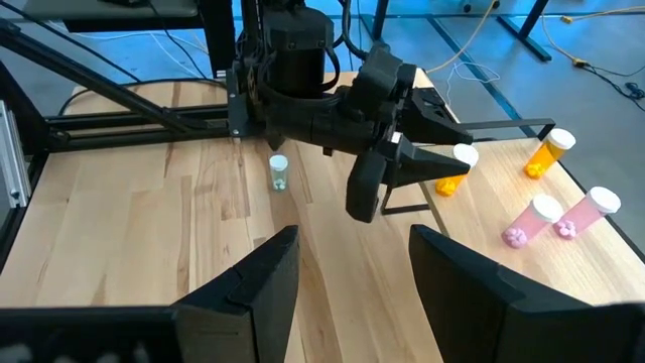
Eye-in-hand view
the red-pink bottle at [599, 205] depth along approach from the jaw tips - 18 centimetres
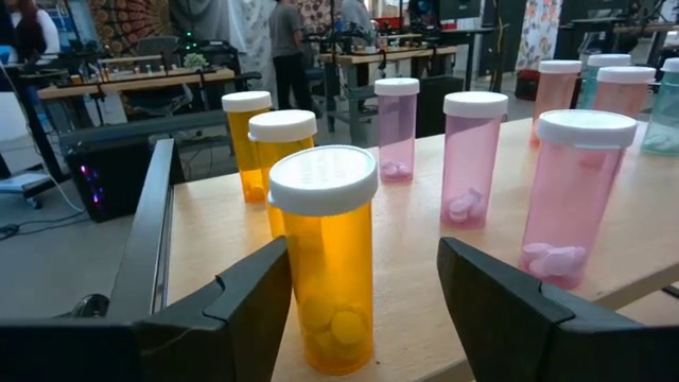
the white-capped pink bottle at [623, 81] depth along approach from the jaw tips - 11 centimetres
